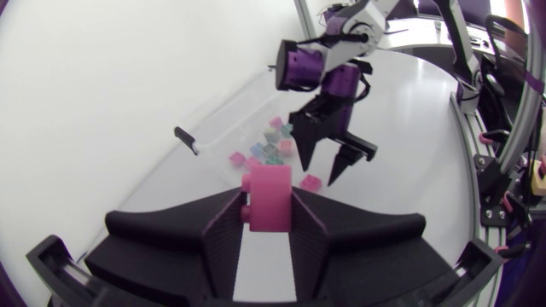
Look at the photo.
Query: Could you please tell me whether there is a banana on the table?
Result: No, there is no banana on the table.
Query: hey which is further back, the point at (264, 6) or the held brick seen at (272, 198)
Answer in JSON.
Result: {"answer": "point at (264, 6)"}
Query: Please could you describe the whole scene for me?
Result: A gripper with dark fingers is in the foreground, above a white table with a cluster of small pink and bluish-green bricks on it. Another robot arm with purple and black parts reaches in from the top. Metal framing and cables can be seen along the right side.
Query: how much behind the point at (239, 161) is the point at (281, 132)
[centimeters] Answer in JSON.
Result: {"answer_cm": 6.7}
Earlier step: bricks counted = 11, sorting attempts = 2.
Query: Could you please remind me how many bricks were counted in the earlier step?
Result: 11 bricks
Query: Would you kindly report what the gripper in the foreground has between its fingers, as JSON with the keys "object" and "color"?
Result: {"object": "brick", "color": "pink"}
